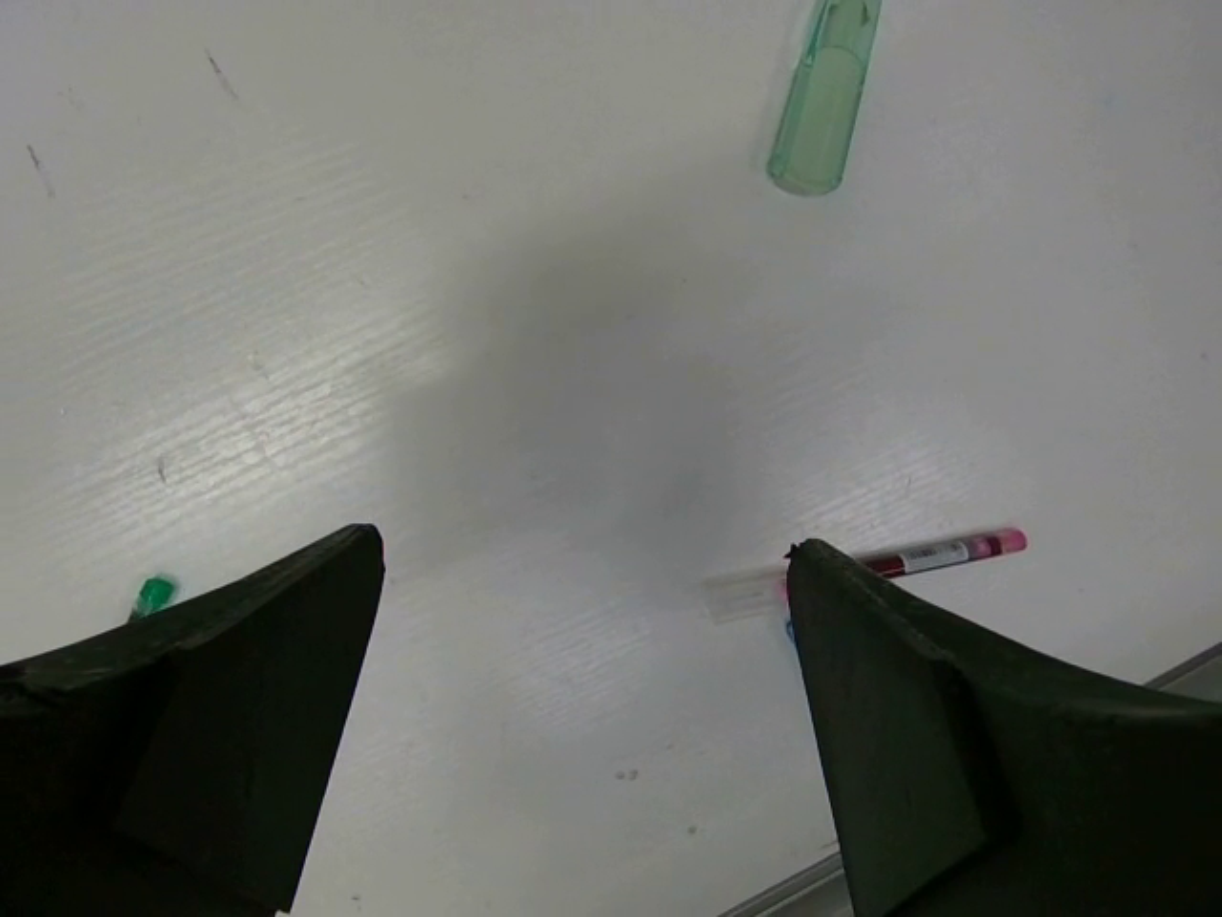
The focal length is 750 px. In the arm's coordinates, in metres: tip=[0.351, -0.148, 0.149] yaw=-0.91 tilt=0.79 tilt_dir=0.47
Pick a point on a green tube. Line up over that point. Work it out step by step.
Green tube: pixel (808, 157)
Spot straight below the gripper: (528, 471)
Gap right in the picture ≈ 0.101 m
Gap up in the picture ≈ 0.115 m
Picture right, in the arm's axes = (cos(yaw), sin(yaw)) = (cos(-0.91), sin(-0.91)) = (0.614, -0.790)
Picture up, in the arm's axes = (-sin(yaw), cos(yaw)) = (0.790, 0.614)
Move = gap right * picture right + gap up * picture up = 0.101 * (0.614, -0.790) + 0.115 * (0.790, 0.614) = (0.153, -0.009) m
New position = tip + move = (0.351, -0.148) + (0.153, -0.009) = (0.504, -0.157) m
Length of the move = sqrt(0.153^2 + (-0.009)^2) = 0.153 m
Lined up already (within 0.02 m)? 0.153 >= 0.02, so no
